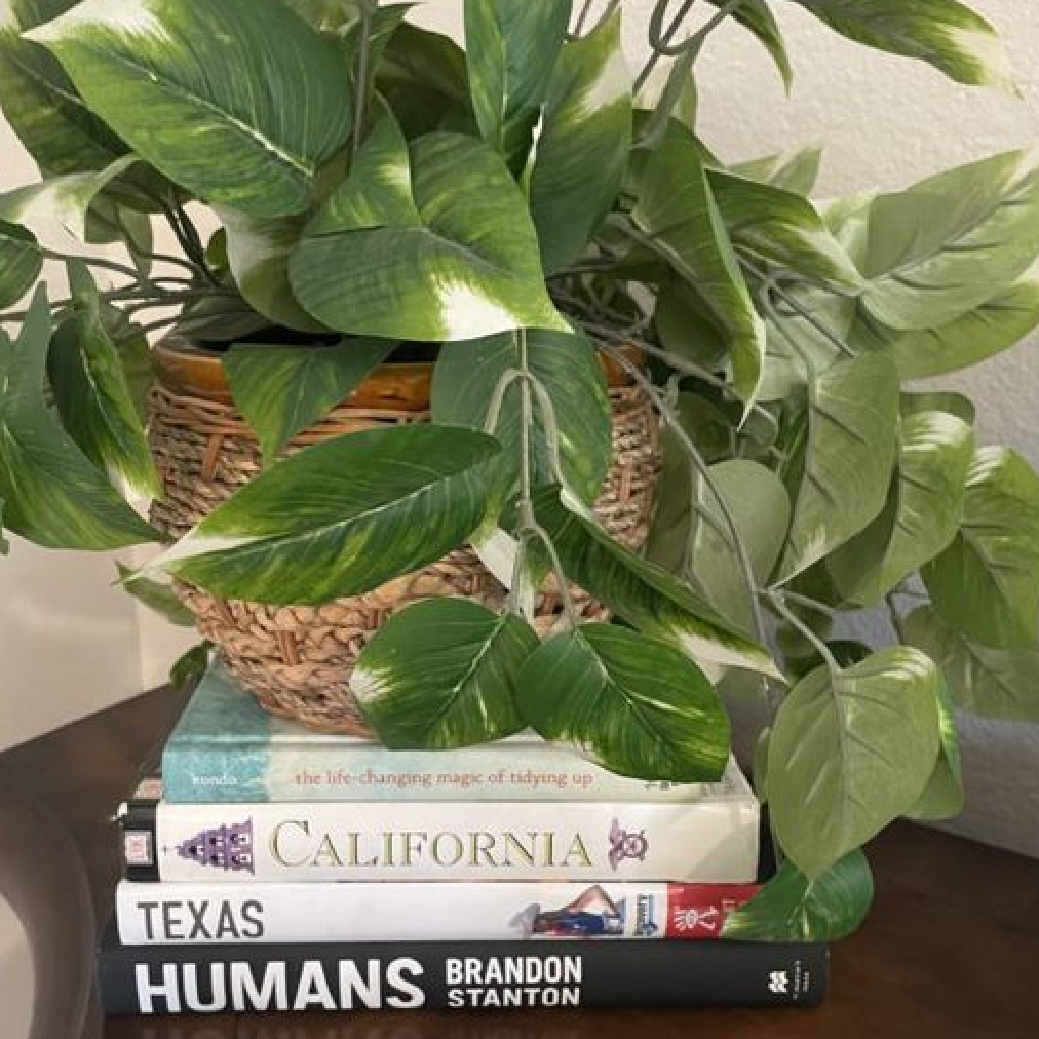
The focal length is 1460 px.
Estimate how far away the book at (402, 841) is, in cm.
58.7
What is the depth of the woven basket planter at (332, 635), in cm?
57.1
